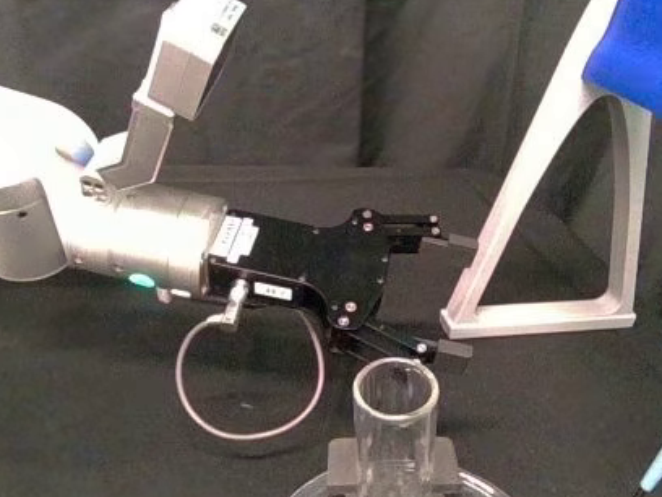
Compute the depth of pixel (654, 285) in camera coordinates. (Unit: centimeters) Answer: 91.9
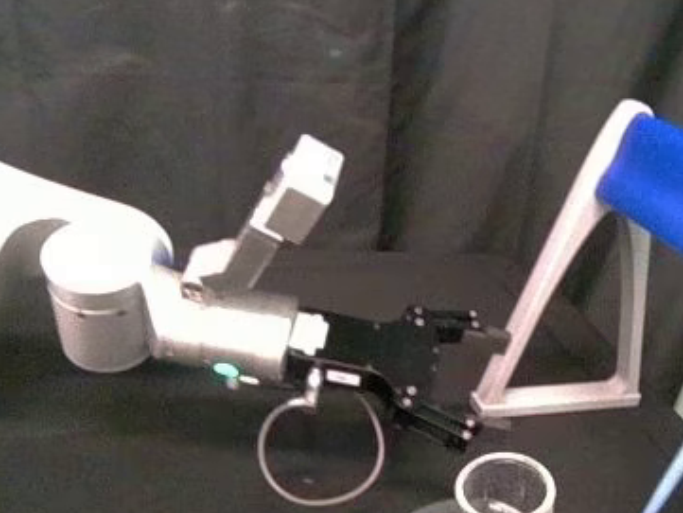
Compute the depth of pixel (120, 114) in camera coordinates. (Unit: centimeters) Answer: 86.4
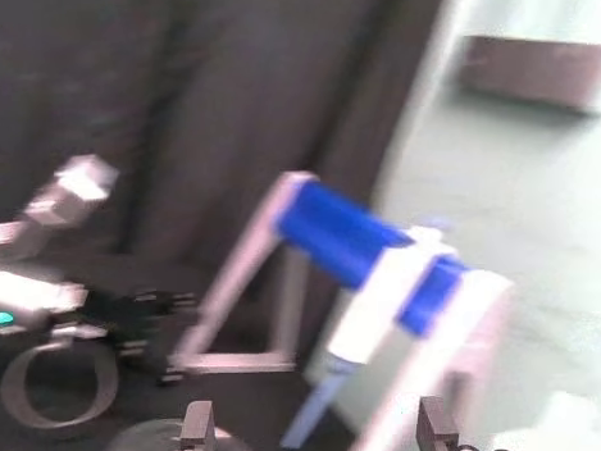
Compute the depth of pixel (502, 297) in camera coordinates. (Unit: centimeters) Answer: 40.5
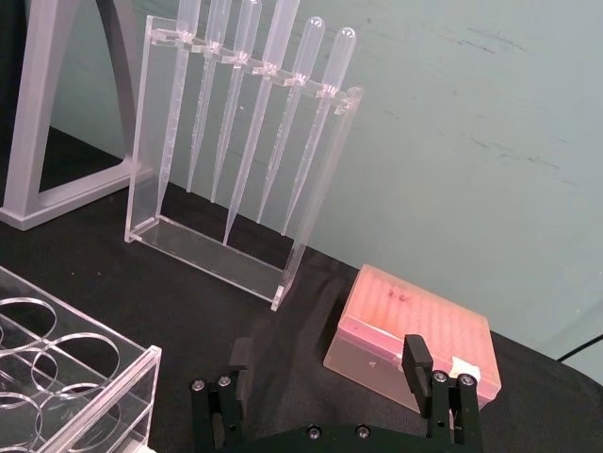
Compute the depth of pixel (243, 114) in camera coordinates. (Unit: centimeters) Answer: 71.6
